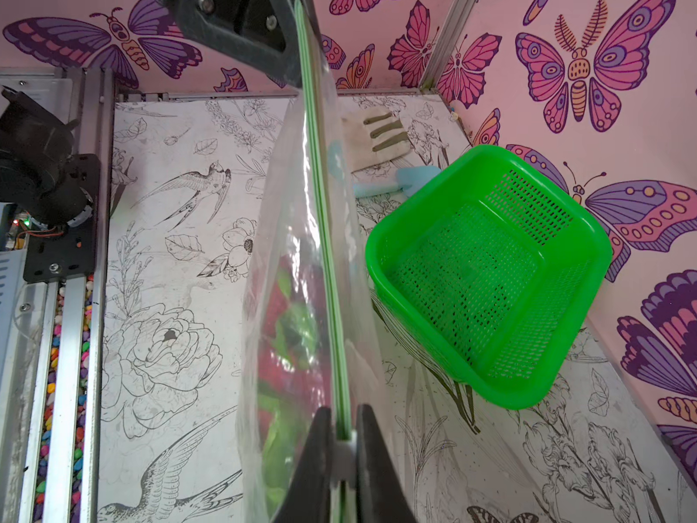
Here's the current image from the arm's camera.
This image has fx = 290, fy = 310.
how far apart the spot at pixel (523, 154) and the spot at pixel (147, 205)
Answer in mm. ~696 millimeters
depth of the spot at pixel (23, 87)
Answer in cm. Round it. ~49 centimeters
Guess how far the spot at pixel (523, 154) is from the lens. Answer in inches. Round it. ~24 inches
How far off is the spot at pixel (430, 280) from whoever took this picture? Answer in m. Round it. ~0.48 meters
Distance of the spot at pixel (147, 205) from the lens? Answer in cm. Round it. ~44 centimeters
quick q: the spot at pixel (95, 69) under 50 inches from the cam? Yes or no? yes
